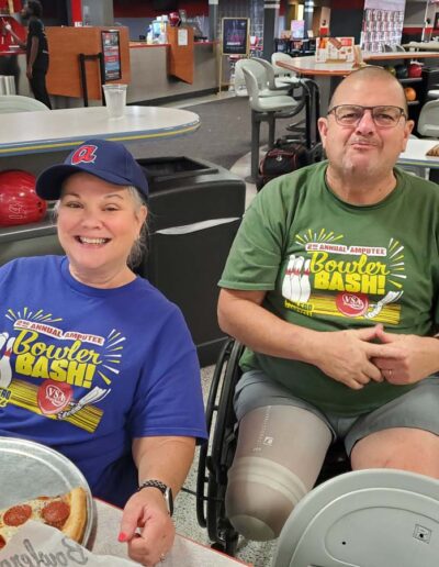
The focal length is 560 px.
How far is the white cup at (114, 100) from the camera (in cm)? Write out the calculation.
Edges: (114, 84), (114, 117)
Actual size: about 15.5 cm
Size in the image = 117 - 84 = 33 px
Distance = focal length * actual size / size in the image = 560 * 15.5 / 33 = 263.0 cm
